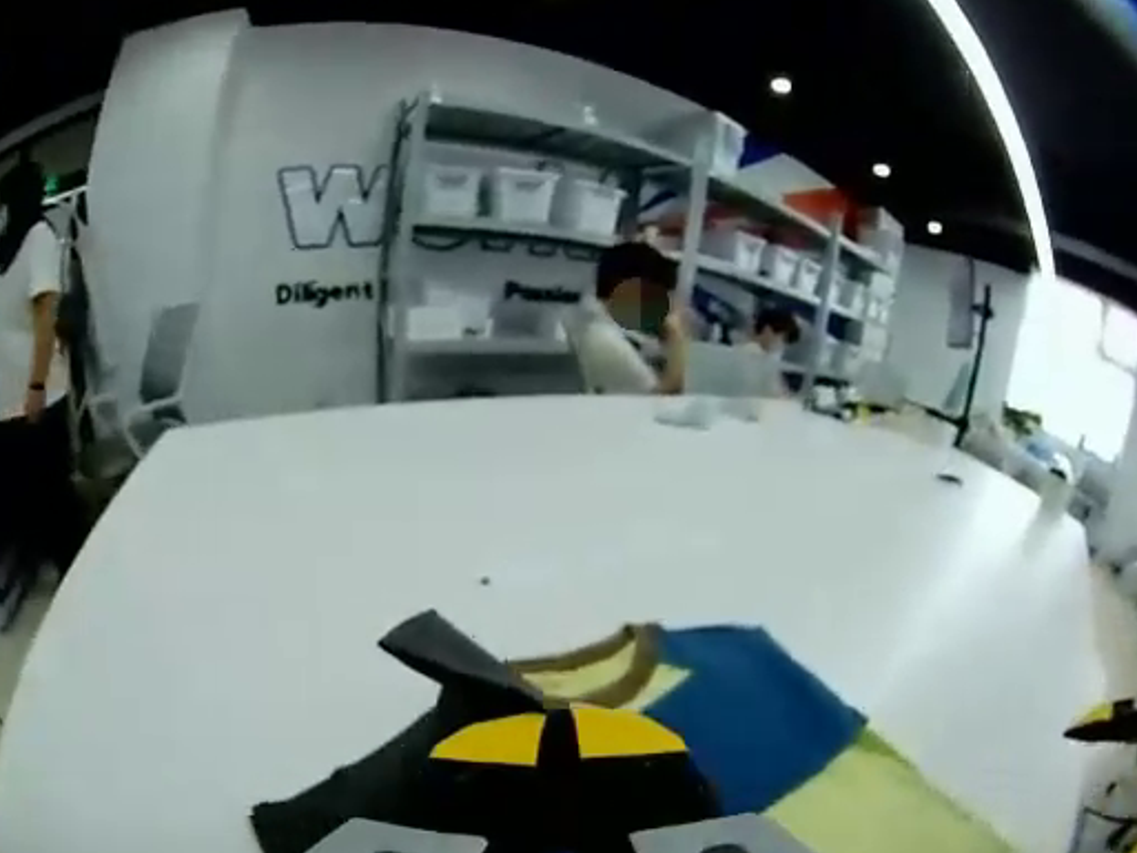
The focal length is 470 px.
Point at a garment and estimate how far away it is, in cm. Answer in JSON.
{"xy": [615, 368], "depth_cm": 139.2}
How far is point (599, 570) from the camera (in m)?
0.47
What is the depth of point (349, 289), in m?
2.10
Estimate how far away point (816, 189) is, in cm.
322.7
